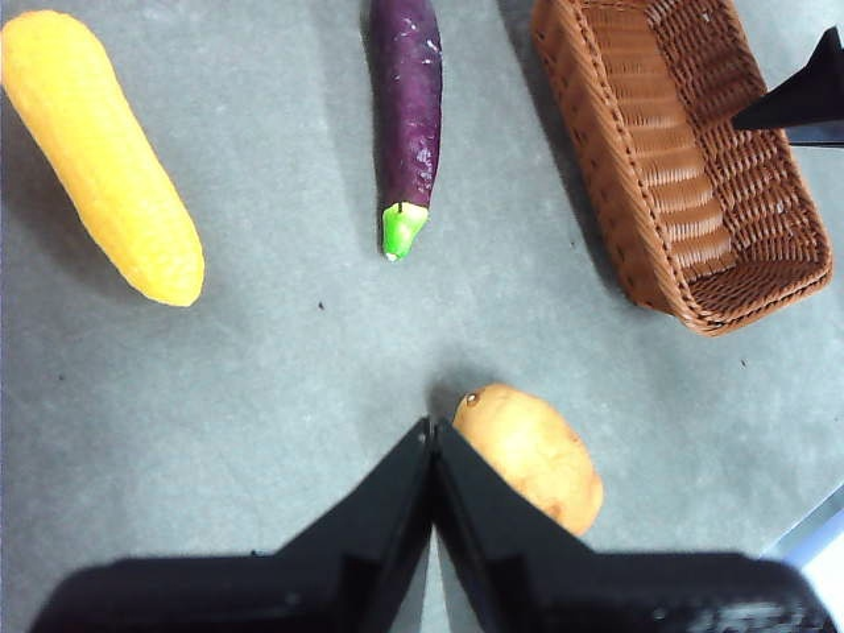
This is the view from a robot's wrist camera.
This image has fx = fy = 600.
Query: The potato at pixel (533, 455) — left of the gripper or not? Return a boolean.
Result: false
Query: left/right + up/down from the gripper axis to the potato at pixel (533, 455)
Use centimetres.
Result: right by 4.9 centimetres, down by 9.1 centimetres
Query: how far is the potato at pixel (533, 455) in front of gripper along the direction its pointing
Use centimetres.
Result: roughly 13.1 centimetres
